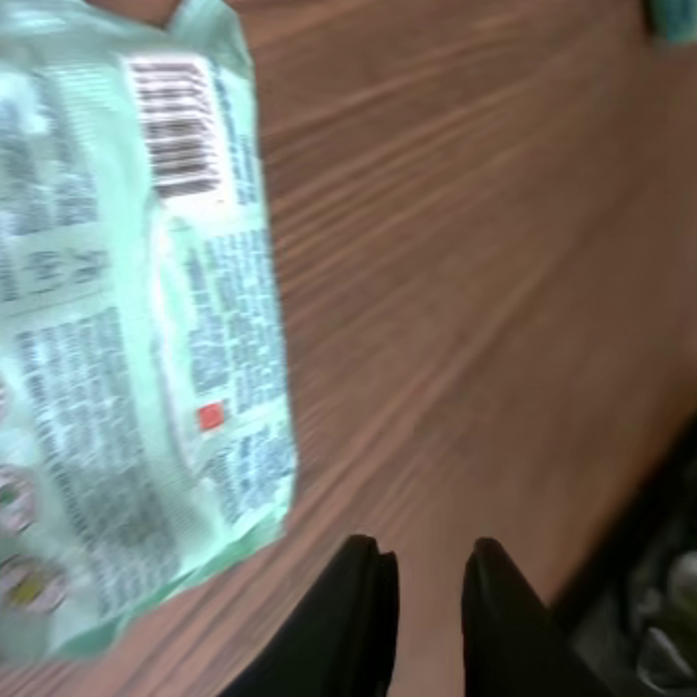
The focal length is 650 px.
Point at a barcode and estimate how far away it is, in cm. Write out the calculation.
Pixel: (173, 90)
Opposite edges: (165, 57), (193, 195)
Size in the image = √((193 - 165)² + (195 - 57)²) = 141 px
Physical size ≈ 2.4 cm
Distance from the camera = focal length · physical size / size in the image = 650 · 2.4 / 141 = 11.1 cm
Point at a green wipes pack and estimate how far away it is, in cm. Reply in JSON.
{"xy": [24, 185], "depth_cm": 9.9}
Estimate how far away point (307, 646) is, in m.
0.06
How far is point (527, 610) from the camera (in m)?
0.07
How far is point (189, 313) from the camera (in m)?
0.13
